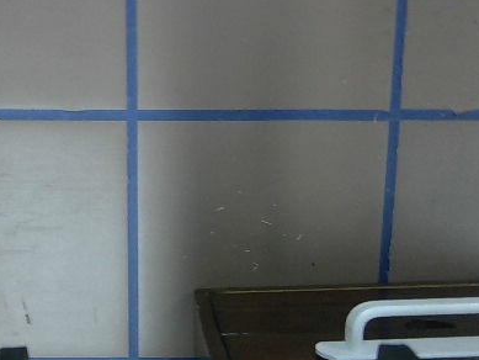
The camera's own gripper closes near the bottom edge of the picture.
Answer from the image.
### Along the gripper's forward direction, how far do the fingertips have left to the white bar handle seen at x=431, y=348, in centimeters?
21.9 cm

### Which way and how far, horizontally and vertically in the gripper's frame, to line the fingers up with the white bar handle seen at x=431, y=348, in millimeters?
167 mm right, then 100 mm down

